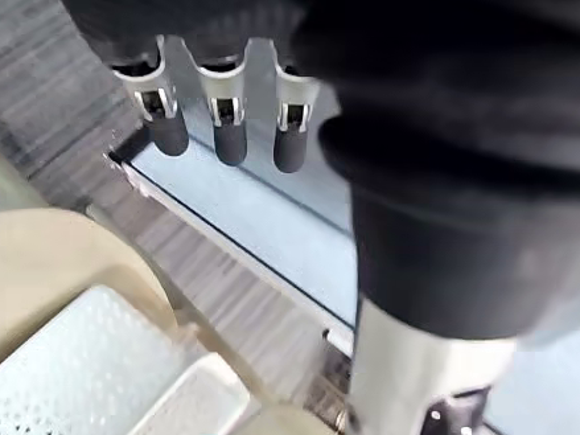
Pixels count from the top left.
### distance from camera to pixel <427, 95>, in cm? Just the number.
7.2

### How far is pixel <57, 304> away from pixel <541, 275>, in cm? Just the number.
34.8

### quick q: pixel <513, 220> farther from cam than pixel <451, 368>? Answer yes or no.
no

